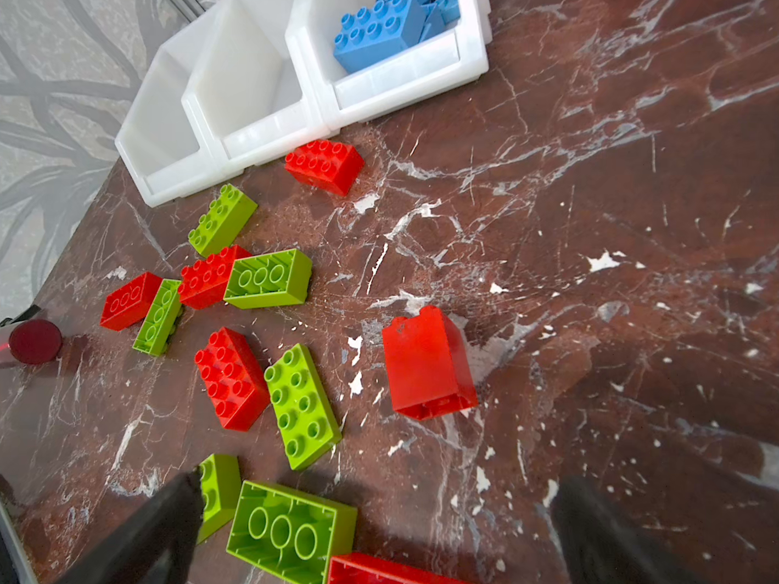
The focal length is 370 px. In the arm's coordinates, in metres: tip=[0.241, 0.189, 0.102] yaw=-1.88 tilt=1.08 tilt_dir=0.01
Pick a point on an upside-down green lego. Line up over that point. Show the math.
Upside-down green lego: pixel (289, 535)
Where the gripper would land: (476, 498)
Gap right in the picture ≈ -0.087 m
Gap up in the picture ≈ -0.013 m
Picture right, in the arm's axes = (cos(yaw), sin(yaw)) = (cos(-1.88), sin(-1.88)) = (-0.304, -0.953)
Picture up, in the arm's axes = (-sin(yaw), cos(yaw)) = (0.953, -0.304)
Move = gap right · picture right + gap up · picture up = -0.087 · (-0.304, -0.953) + (-0.013) · (0.953, -0.304) = (0.014, 0.087) m
Goal = tip + move = (0.241, 0.189) + (0.014, 0.087) = (0.255, 0.276) m
Distance to move = √(0.014² + 0.087²) = 0.088 m
Already lined up (within 0.02 m)? 0.088 ≥ 0.02, so no
